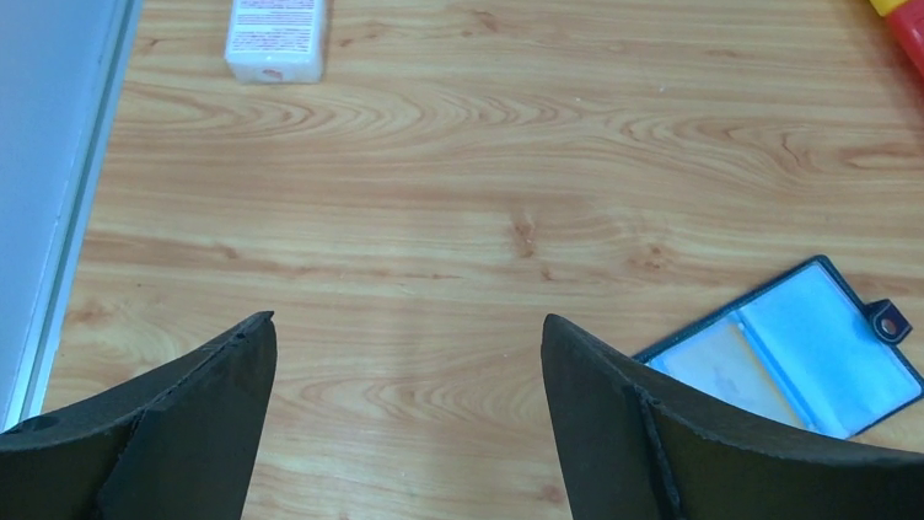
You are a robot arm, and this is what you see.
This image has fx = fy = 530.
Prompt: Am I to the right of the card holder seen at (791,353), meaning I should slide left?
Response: No

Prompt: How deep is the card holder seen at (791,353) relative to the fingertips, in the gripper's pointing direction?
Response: 85 mm

